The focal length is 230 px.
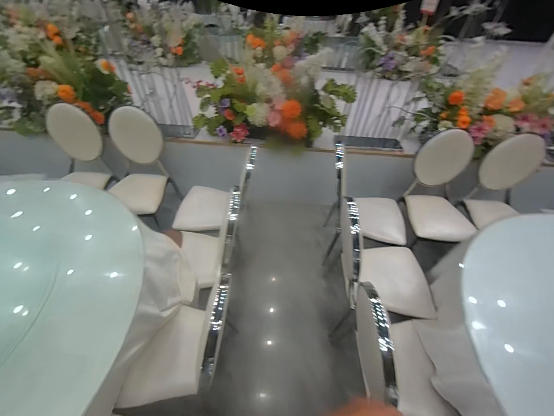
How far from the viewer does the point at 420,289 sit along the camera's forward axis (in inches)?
49.57

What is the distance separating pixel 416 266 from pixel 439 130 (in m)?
1.019

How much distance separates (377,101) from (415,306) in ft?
4.750

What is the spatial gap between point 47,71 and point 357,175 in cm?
243.6

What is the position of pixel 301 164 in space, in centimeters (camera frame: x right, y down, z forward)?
(21.0, -37.3, 201.9)

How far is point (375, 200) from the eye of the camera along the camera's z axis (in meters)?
1.566

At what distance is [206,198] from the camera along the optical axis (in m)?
1.711

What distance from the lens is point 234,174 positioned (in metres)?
2.090

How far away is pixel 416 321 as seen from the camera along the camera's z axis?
114.9 cm

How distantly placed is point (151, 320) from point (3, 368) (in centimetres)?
38.3

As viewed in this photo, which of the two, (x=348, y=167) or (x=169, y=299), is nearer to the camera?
(x=169, y=299)

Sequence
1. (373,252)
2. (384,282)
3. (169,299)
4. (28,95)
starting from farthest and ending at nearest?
(28,95), (373,252), (384,282), (169,299)

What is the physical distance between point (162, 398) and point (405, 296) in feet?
4.055

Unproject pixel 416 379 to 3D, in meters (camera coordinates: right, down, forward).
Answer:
(0.585, 0.721, 0.976)

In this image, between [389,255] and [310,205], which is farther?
[310,205]

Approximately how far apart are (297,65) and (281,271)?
169.4 cm

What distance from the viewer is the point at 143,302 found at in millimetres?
881

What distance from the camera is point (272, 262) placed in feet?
7.279

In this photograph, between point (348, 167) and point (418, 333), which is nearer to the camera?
point (418, 333)

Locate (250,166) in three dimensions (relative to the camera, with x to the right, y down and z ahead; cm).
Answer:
(-13.7, -22.0, 122.3)

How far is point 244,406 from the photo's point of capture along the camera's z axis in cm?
118.4

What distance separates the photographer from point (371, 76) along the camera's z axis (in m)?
1.616

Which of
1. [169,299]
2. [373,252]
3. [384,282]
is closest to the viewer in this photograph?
[169,299]
